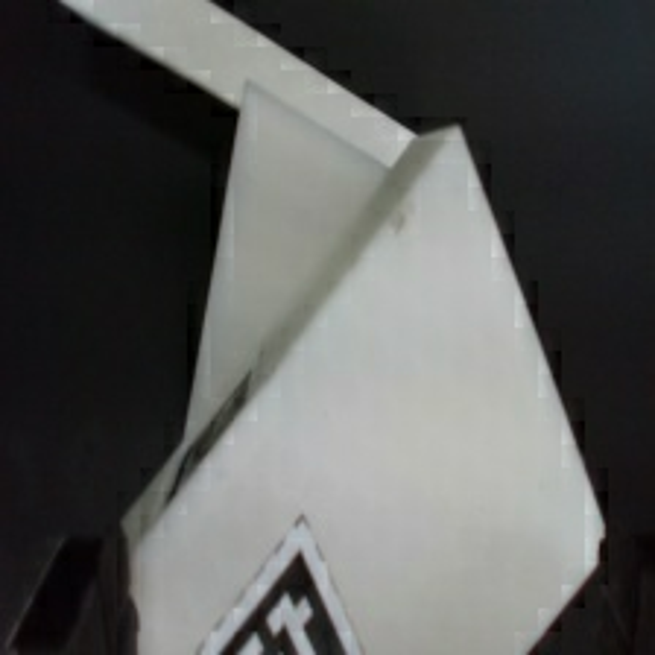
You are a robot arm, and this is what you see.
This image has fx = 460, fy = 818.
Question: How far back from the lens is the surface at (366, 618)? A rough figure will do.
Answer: It's 4 in away.

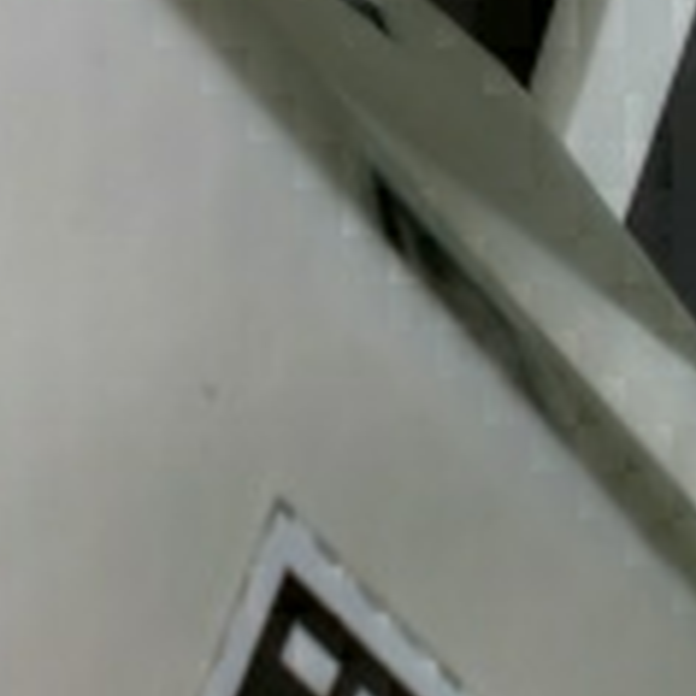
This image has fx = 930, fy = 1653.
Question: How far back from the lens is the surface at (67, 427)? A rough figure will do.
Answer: It's 3 in away.

